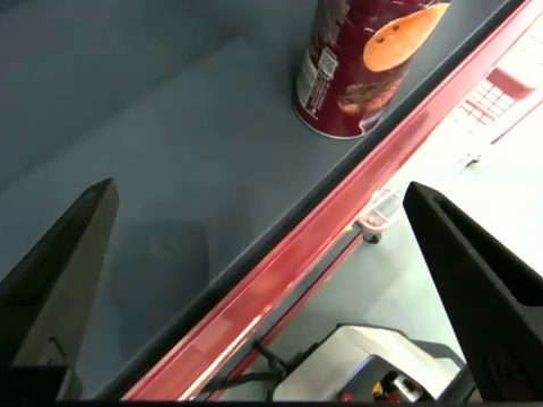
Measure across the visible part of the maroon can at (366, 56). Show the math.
Real size ≈ 6.1 cm
Opposite edges: (315, 25), (403, 78)
Size in the image = sqrt((403 - 315)^2 + (78 - 25)^2) = 103 px
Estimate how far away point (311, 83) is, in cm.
23.5
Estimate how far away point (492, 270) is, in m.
0.092
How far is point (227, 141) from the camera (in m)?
0.251
